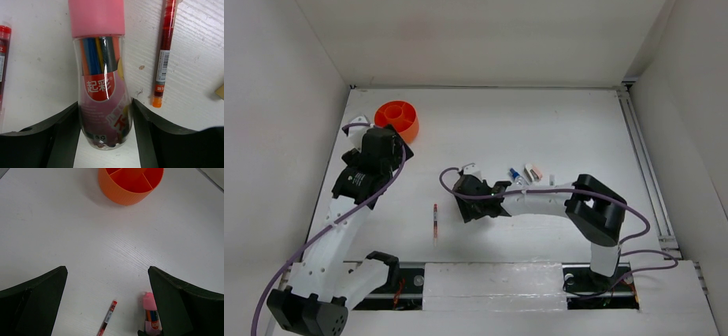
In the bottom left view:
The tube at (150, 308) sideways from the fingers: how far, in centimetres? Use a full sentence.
Measured sideways from the fingers, the position of the tube at (150, 308) is 10.5 centimeters to the right.
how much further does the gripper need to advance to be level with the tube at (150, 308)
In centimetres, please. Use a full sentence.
Depth-wise, along the approach, the tube at (150, 308) lies in front of the fingers by 3.3 centimeters.
